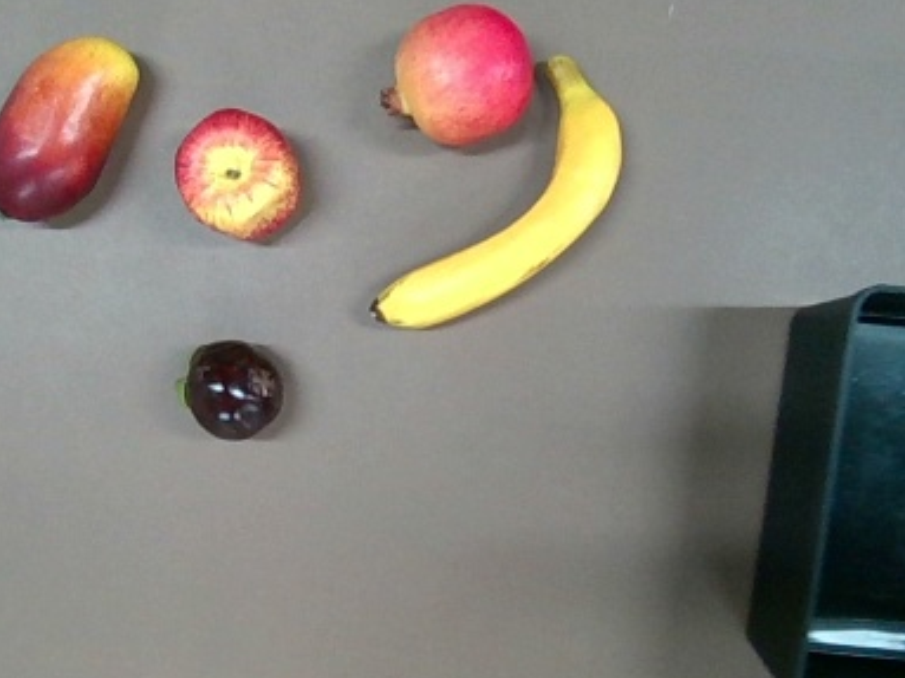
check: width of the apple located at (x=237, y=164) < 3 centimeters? nope
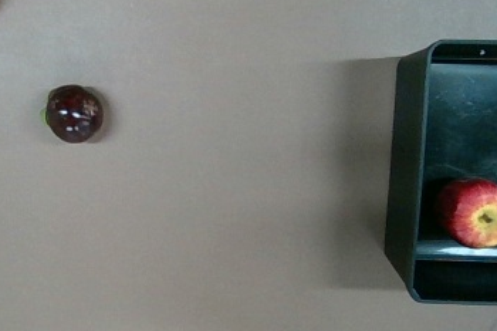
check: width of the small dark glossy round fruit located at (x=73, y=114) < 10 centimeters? yep
